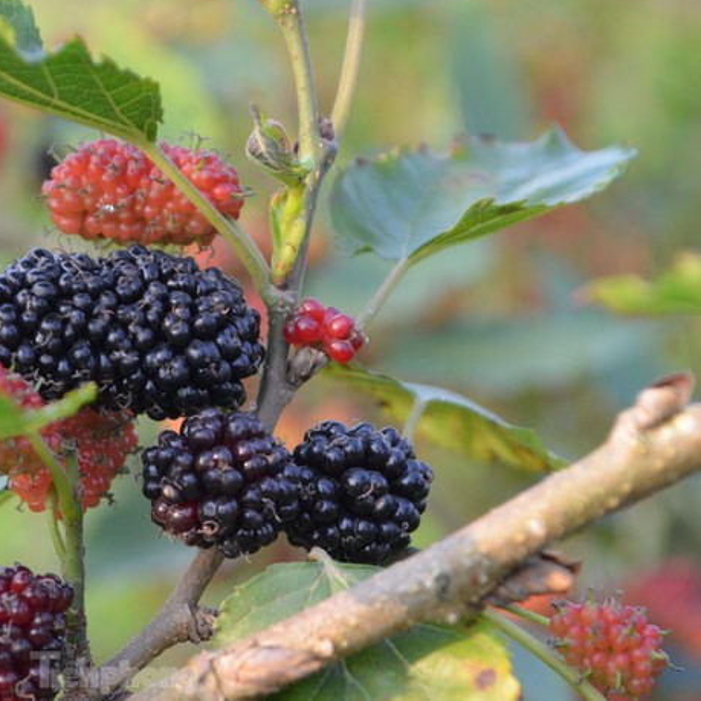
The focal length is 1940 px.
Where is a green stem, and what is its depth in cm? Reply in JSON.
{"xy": [350, 55], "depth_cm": 17.9}
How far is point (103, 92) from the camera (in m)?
0.153
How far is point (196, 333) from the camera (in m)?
0.159
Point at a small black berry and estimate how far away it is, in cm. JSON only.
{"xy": [220, 483], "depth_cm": 15.2}
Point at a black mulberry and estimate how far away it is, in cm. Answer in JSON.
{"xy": [113, 329], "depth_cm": 16.0}
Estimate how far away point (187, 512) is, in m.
0.156
